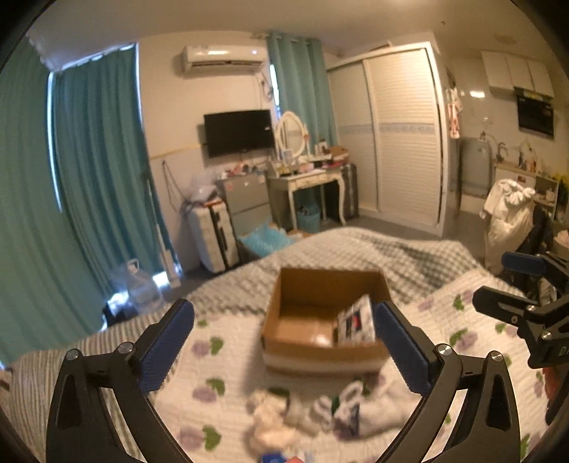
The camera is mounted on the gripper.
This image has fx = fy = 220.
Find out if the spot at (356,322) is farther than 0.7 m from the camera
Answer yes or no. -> no
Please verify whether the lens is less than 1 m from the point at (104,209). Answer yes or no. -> no
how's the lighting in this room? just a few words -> fairly bright, soft indoor light
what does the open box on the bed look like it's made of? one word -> cardboard
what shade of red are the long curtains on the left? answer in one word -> teal
